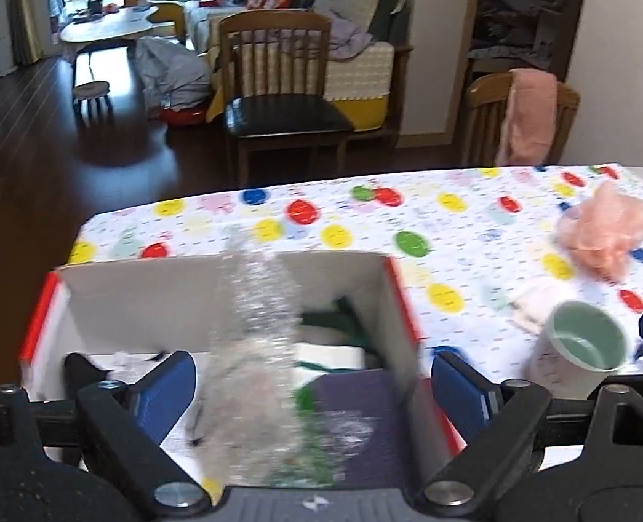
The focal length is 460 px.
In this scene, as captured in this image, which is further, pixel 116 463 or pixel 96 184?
pixel 96 184

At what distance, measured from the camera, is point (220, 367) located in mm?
299

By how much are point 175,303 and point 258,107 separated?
1.438 meters

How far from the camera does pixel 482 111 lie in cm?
114.3

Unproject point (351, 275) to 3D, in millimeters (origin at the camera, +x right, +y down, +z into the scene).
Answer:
(25, 12, 379)

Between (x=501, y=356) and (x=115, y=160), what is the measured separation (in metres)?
2.216

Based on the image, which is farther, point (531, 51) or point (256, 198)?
point (531, 51)

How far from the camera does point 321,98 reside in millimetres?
1728

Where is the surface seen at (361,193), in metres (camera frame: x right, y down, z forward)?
(0.055, -0.093, 0.635)

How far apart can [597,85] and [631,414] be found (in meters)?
1.372

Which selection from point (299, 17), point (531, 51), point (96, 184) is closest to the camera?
point (299, 17)

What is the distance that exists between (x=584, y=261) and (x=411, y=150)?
185.3 cm

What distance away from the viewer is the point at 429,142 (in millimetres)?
2385

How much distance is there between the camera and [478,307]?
1.576 feet

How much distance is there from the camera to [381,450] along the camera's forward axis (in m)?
0.276

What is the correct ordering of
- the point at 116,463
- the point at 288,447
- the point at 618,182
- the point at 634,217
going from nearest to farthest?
1. the point at 116,463
2. the point at 288,447
3. the point at 634,217
4. the point at 618,182

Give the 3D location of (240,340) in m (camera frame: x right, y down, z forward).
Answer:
(-0.053, 0.052, 0.299)

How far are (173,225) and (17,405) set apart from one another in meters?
0.505

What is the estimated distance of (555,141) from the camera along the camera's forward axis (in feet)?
4.131

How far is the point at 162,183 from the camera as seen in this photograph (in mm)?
2007

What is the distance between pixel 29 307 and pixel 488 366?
1.492 meters

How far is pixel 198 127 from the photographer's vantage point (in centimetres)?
244.0

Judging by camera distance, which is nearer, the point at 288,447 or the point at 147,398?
the point at 147,398
